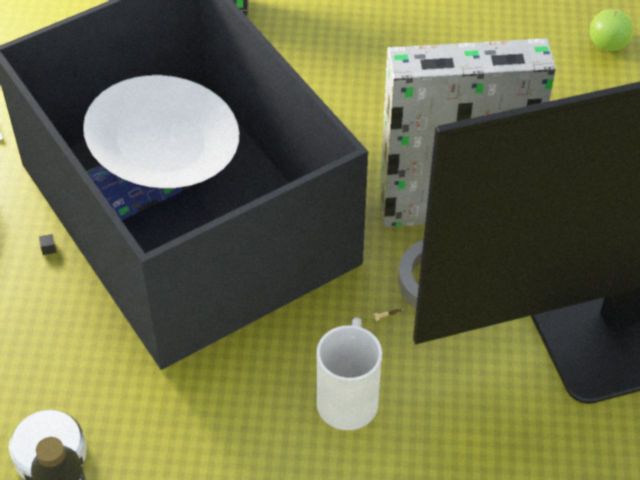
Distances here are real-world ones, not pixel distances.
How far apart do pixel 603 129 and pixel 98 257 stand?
0.661m

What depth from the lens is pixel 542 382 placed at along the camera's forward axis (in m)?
1.568

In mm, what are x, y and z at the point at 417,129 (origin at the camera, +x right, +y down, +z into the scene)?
(119, -135, 1570)

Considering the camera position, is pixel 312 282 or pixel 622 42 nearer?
pixel 312 282

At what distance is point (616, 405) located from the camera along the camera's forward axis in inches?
60.97

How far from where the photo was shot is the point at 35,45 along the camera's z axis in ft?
5.373

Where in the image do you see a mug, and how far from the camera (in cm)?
(348, 361), 153.9 cm

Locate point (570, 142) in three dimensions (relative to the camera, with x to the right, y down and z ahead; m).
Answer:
(0.247, -0.096, 1.270)

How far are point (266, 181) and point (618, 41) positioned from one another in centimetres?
56.8

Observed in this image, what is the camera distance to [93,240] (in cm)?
158.3

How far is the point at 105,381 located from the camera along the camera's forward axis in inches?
61.73

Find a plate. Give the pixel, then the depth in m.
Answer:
(161, 131), 1.658 m

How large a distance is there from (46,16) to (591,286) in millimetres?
961

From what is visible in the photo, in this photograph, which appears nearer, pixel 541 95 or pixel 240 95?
pixel 541 95

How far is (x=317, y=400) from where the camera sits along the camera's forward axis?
153.0 centimetres

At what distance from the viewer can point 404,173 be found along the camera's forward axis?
1.633m

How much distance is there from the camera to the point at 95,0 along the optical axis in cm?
199.4

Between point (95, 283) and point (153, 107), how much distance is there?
0.241 m

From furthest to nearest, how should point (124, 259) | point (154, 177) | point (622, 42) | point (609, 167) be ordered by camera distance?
point (622, 42) → point (154, 177) → point (124, 259) → point (609, 167)
